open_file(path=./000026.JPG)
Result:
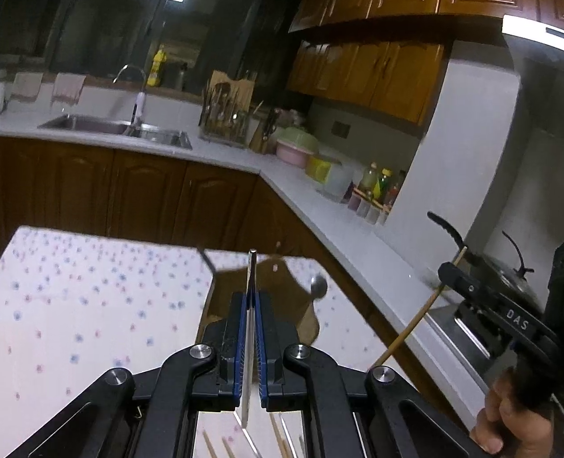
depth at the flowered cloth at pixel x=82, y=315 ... 13.0in
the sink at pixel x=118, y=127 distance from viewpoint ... 50.4in
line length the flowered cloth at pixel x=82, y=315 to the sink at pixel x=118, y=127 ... 52.8in
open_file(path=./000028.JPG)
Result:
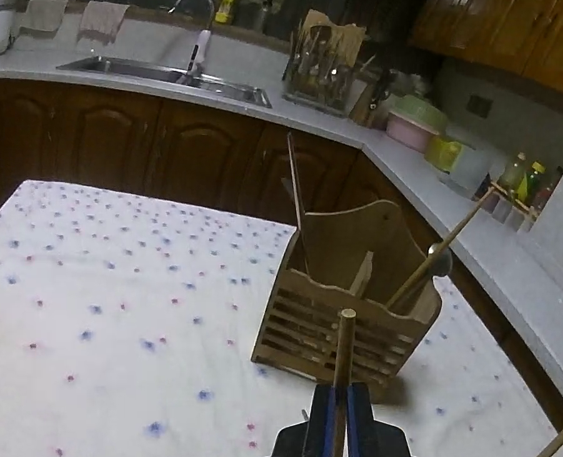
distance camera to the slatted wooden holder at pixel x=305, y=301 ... 13.2in
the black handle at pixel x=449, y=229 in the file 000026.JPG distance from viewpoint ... 25.3in
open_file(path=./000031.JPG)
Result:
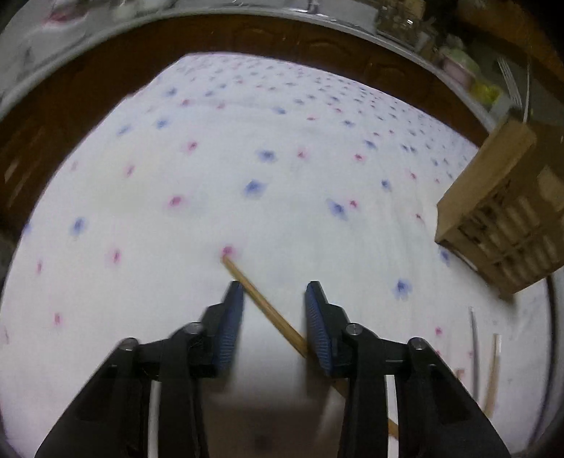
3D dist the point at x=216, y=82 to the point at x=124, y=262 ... 9.8in
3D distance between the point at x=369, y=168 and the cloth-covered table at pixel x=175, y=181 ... 6.7in
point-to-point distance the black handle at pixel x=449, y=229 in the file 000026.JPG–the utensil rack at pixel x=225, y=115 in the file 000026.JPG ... 52.1in
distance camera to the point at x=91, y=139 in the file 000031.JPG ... 6.1in
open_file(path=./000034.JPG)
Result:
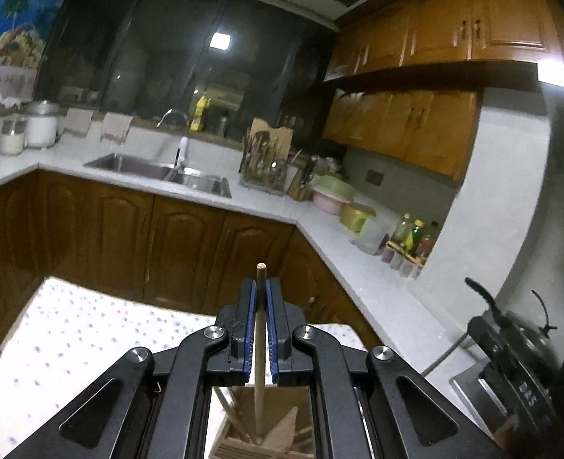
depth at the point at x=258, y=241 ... 50.3in
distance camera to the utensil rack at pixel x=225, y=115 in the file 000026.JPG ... 58.4in
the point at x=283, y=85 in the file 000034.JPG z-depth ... 64.9in
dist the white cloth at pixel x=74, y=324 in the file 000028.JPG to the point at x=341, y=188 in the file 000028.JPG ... 47.9in
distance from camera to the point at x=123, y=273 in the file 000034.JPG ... 44.8in
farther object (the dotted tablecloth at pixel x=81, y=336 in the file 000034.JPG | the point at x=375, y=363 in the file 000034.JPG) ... The dotted tablecloth at pixel x=81, y=336 in the file 000034.JPG
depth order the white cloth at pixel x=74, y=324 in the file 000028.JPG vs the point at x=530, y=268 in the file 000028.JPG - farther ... The point at x=530, y=268 in the file 000028.JPG
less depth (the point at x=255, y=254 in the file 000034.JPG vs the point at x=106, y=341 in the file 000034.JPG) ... The point at x=106, y=341 in the file 000034.JPG
